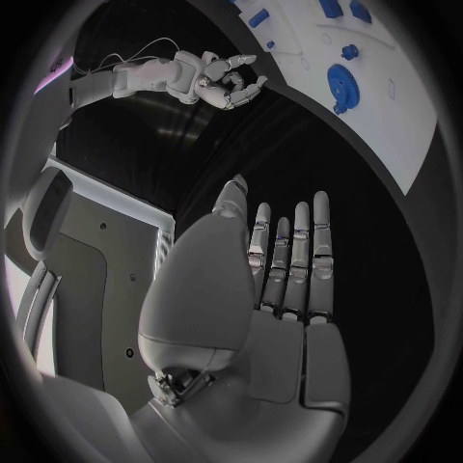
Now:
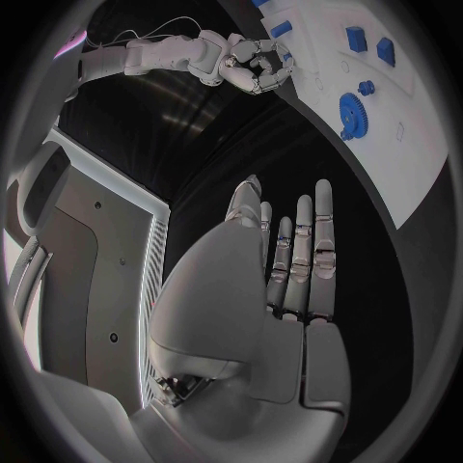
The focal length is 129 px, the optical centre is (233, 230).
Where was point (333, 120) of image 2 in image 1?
[324, 97]
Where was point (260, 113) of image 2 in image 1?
[253, 109]
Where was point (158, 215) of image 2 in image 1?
[164, 227]
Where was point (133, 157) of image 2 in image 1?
[133, 175]
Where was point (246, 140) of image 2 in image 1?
[242, 138]
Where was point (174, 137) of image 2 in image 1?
[170, 148]
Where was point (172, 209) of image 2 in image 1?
[176, 220]
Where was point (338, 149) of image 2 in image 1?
[333, 126]
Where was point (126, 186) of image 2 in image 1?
[129, 204]
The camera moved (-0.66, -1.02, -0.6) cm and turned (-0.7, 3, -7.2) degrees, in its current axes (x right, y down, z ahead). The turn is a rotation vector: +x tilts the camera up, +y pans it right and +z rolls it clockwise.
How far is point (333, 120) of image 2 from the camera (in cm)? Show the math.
Same point in image 1: (324, 97)
Lens distortion: too large to triangulate
Depth by eye ≈ 18.2 cm
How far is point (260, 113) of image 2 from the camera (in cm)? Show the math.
Same point in image 1: (253, 109)
Lens distortion: too large to triangulate
Depth by eye ≈ 89.5 cm
